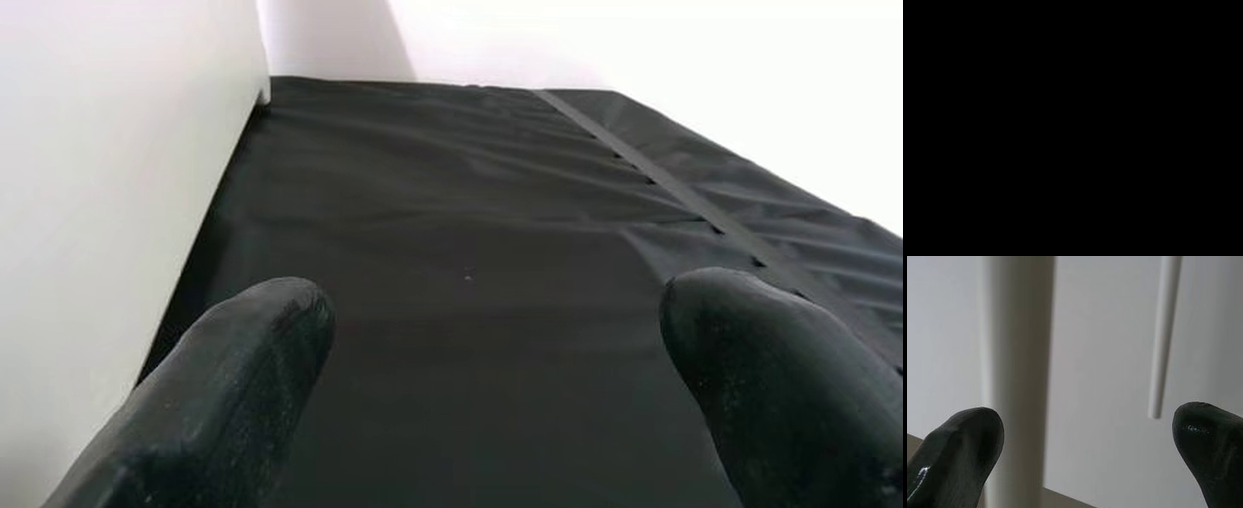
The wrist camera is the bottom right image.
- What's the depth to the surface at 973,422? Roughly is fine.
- 3 inches
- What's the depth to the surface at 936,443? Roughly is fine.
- 3 inches
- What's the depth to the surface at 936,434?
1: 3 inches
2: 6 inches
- 1
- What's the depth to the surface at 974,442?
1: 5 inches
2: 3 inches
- 2
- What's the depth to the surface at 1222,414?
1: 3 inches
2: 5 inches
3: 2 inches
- 1
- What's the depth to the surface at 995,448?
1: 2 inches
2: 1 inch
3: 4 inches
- 3
